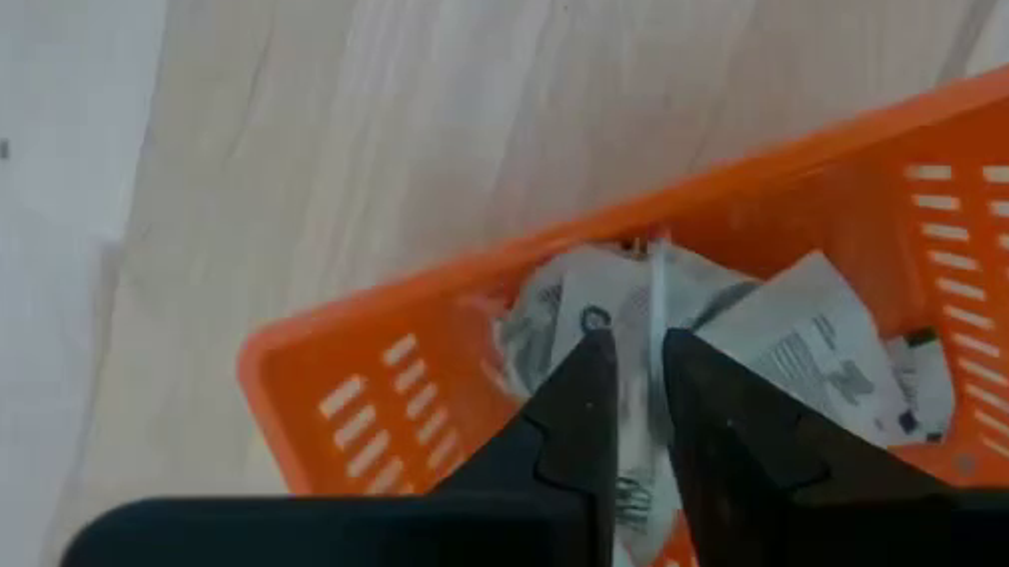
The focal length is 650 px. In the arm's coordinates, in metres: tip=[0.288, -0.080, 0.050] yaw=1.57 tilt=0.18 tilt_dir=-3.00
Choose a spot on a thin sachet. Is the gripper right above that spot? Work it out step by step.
Thin sachet: pixel (650, 302)
Going straight down, the gripper lands at: (623, 292)
Error right in the image ~ 0.006 m
Error up in the image ~ -0.001 m
Image right, in the arm's axes = (cos(yaw), sin(yaw)) = (cos(1.57), sin(1.57)) = (0.001, 1.000)
Image up, in the arm's axes = (-sin(yaw), cos(yaw)) = (-1.000, 0.001)
Move = error right * image right + error up * image up = 0.006 * (0.001, 1.000) + (-0.001) * (-1.000, 0.001) = (0.001, 0.006) m
Goal = tip + move = (0.288, -0.080) + (0.001, 0.006) = (0.289, -0.074) m
Distance to move = sqrt(0.001**2 + 0.006**2) = 0.006 m
Lined up (within 0.02 m)? 0.006 < 0.02, so yes
